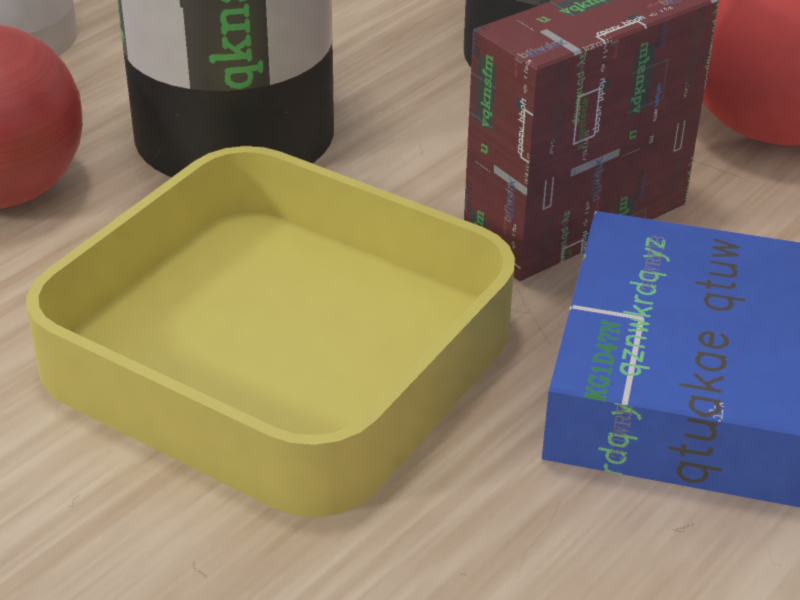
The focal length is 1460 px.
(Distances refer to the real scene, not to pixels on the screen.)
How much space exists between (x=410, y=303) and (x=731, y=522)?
0.127 m

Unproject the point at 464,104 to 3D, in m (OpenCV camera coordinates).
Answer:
(0.025, -0.077, 0.572)

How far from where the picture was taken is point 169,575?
38.5cm

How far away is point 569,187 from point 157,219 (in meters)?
0.135

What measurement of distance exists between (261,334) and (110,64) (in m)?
0.188

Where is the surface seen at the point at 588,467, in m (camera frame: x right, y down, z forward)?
(0.054, 0.048, 0.416)

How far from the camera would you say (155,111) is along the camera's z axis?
20.29 inches

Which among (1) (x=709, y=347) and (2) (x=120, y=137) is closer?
(1) (x=709, y=347)

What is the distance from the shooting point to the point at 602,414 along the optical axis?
1.320ft

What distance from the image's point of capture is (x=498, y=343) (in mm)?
451

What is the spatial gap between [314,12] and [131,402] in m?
0.163

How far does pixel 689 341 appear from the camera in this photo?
41.8cm

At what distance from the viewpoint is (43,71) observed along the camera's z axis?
48.7cm

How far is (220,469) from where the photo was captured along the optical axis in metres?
0.408

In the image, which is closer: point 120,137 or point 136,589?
point 136,589

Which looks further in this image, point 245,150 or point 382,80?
point 382,80

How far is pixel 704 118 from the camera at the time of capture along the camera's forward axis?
56.6cm

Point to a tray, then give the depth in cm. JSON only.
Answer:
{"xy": [274, 326], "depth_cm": 46.0}
